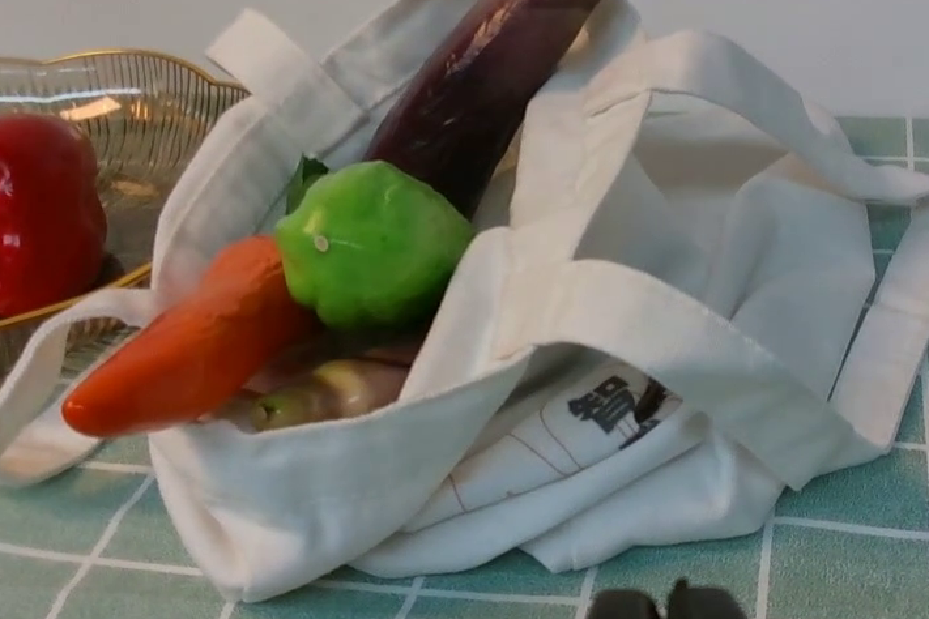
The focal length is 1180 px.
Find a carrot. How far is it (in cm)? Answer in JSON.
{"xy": [190, 359], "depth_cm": 29.7}
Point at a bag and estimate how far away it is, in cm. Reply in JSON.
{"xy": [655, 376], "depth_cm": 29.0}
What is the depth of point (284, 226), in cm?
33.0
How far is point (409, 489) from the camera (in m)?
0.305
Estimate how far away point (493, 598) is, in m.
0.319
